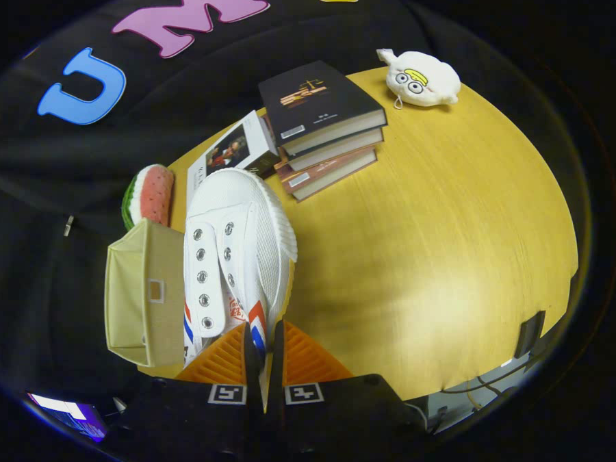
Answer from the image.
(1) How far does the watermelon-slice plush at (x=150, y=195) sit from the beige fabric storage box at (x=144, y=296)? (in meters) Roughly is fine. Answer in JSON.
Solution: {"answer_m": 0.38}
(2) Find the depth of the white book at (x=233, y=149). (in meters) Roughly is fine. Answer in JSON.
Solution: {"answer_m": 0.42}
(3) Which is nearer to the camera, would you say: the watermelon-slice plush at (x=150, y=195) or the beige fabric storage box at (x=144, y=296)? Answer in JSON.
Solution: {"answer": "beige fabric storage box"}
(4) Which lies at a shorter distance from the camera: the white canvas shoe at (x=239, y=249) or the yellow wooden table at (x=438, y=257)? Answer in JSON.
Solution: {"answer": "white canvas shoe"}
